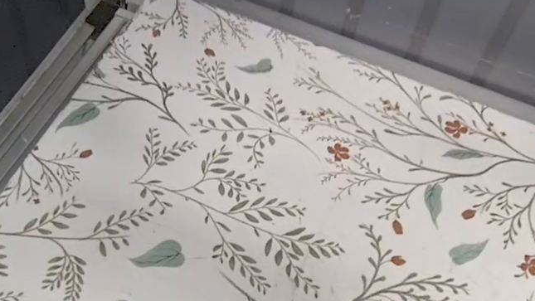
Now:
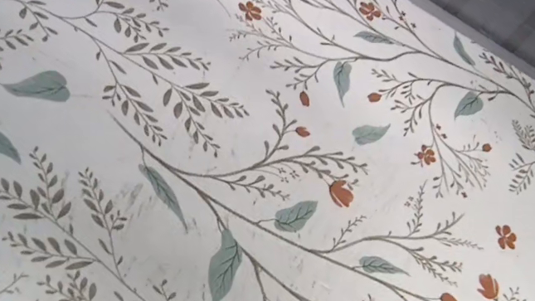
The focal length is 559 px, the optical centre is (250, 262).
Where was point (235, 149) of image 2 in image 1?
[334, 287]
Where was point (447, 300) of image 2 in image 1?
out of view
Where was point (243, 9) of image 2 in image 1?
[332, 152]
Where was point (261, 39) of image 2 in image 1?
[351, 176]
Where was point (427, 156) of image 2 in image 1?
[532, 266]
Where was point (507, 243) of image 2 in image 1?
out of view
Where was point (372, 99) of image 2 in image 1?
[467, 216]
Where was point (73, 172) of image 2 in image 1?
out of view
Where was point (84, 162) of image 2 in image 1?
out of view
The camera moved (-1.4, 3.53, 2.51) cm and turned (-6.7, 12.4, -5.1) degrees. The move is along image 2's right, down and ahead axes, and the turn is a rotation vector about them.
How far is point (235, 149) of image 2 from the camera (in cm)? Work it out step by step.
Same point in image 1: (334, 287)
Lens distortion: small, but non-square pixels can throw off triangulation
Estimated depth ≈ 31.7 cm
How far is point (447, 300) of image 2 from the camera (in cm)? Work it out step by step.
Same point in image 1: out of view, so can't triangulate
Estimated depth ≈ 32.6 cm
